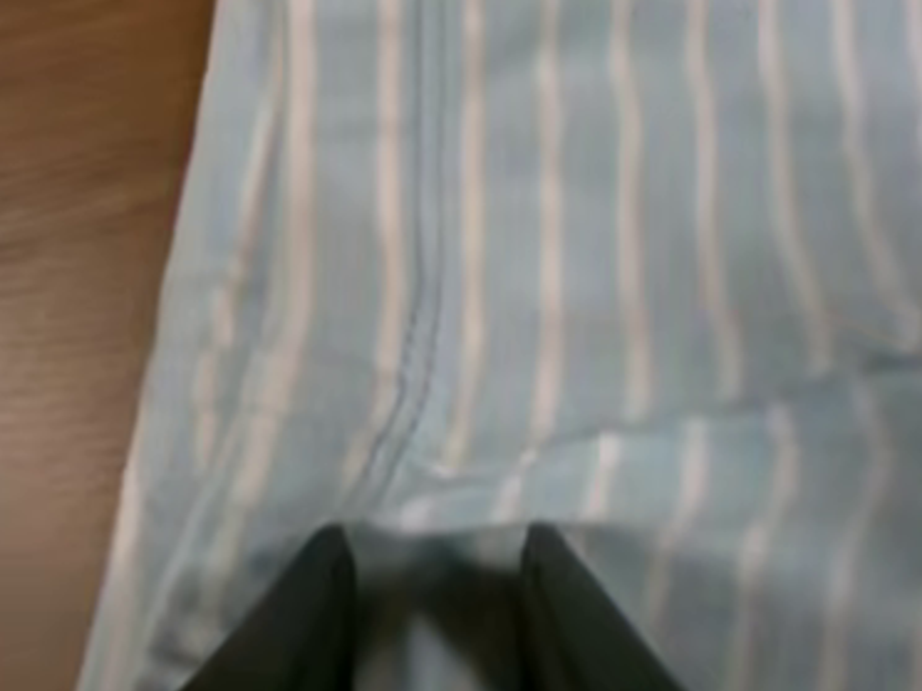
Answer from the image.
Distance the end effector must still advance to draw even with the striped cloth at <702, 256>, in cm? 2.4
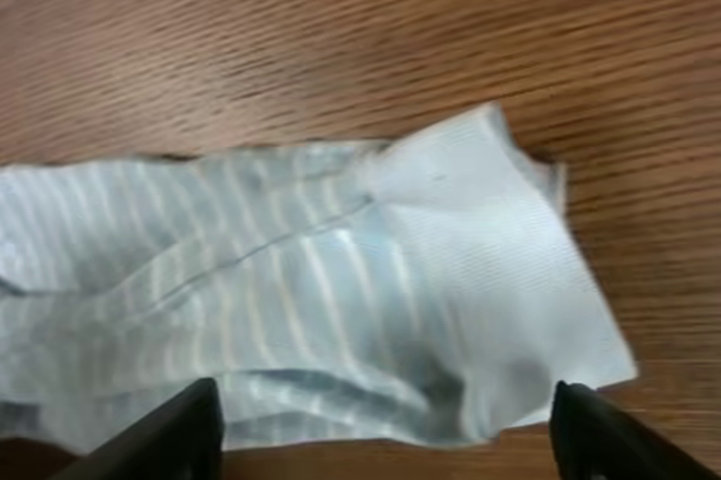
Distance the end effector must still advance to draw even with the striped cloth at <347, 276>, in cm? 4.8
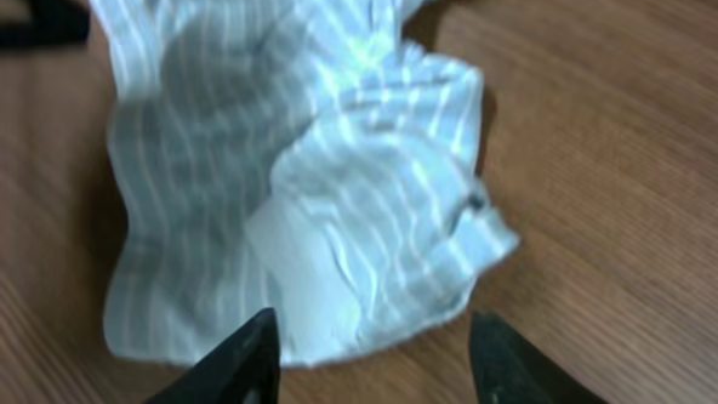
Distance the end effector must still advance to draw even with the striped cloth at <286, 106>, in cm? 10.1
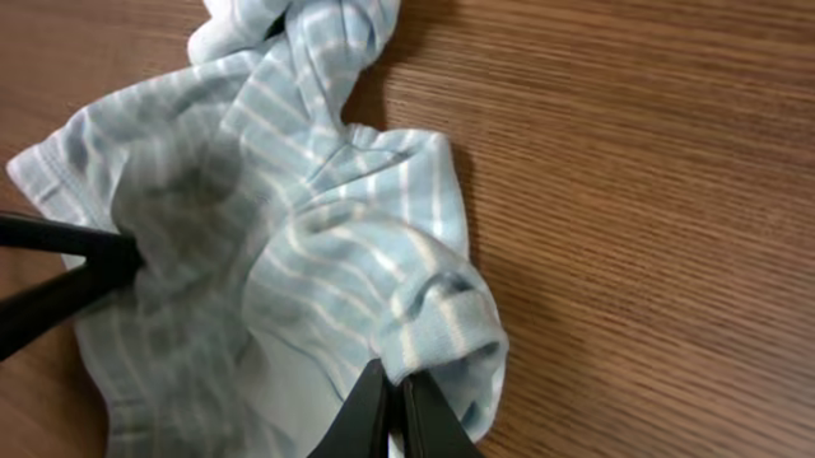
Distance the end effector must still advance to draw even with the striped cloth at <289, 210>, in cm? 6.2
